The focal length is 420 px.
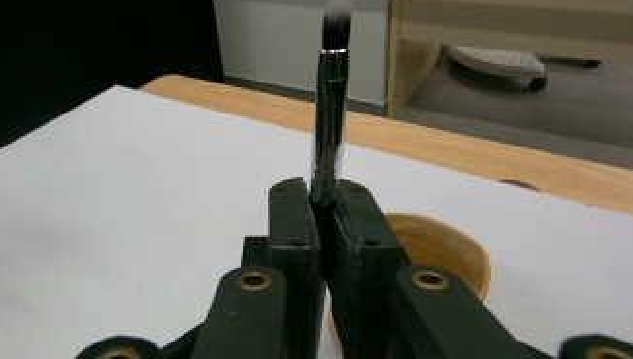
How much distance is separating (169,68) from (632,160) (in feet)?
5.29

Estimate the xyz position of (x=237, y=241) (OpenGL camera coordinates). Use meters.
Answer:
(-0.066, -0.052, -0.347)

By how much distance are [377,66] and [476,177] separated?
1206mm

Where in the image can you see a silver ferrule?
(329, 101)

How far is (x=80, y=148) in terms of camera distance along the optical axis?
1.568 feet

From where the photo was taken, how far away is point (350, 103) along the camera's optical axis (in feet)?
5.47

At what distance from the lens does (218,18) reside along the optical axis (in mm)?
1677

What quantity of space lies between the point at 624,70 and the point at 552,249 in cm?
193.8

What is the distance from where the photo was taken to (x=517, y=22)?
129.7 centimetres

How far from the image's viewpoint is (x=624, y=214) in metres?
0.35

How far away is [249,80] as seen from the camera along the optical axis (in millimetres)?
1799

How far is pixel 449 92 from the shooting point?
180.9cm

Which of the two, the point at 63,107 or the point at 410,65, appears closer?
the point at 63,107

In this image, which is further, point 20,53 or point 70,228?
point 20,53

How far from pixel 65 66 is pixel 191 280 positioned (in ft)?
4.14

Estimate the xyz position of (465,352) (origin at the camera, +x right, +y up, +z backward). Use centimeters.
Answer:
(1.9, -2.2, -5.5)

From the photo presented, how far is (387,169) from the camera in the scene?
0.41 metres

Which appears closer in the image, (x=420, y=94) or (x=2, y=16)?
(x=2, y=16)
